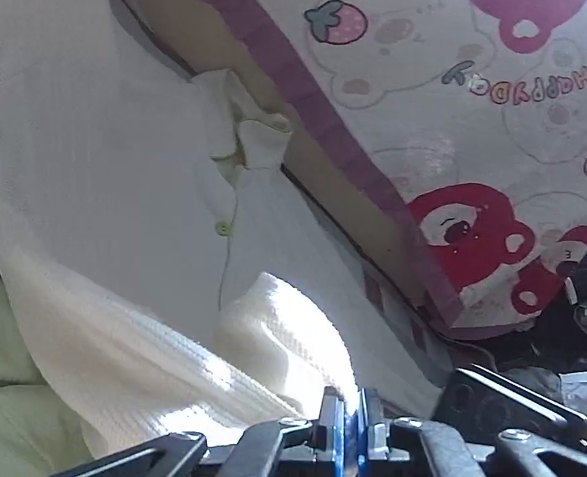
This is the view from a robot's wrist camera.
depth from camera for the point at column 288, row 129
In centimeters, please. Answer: 67.5
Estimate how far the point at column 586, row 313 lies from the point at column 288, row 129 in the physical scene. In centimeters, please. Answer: 80.3
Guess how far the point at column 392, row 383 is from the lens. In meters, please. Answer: 0.721
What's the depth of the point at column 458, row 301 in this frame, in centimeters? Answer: 85.4
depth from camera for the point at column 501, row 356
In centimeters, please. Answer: 105.2
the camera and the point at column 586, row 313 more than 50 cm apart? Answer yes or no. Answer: yes
